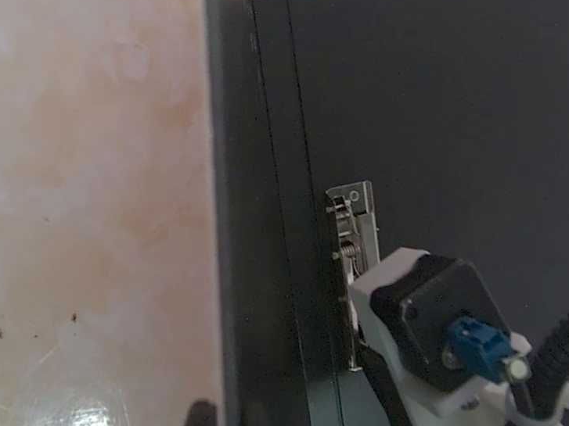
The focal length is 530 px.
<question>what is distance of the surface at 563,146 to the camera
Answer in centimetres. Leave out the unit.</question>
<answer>35.3</answer>
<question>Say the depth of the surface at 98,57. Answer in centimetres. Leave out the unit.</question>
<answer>24.0</answer>
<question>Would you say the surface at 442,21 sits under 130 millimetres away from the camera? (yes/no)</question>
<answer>no</answer>
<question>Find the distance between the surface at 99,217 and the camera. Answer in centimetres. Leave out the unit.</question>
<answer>25.3</answer>
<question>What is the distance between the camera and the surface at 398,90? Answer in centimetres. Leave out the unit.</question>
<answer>29.8</answer>
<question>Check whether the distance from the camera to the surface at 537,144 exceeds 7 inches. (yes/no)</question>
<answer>yes</answer>
